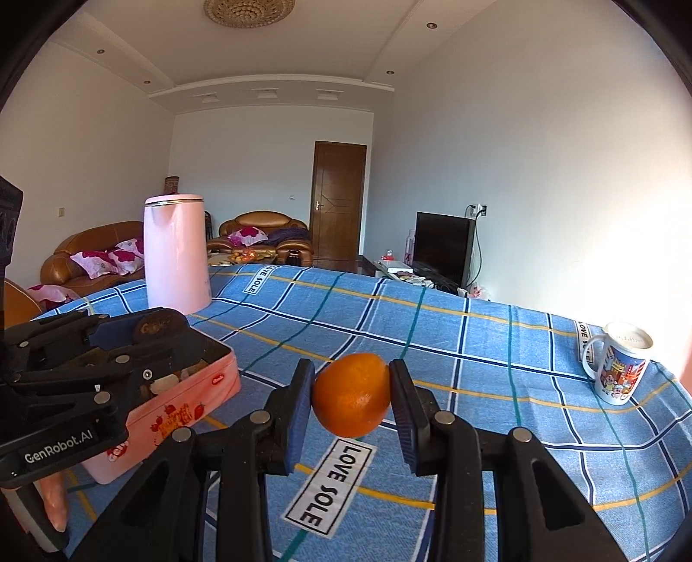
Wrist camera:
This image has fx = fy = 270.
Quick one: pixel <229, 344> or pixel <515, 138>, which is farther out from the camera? pixel <515, 138>
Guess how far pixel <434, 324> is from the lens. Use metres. 0.39 m
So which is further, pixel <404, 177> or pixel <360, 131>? pixel <360, 131>
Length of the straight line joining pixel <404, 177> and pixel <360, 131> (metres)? 1.88 m
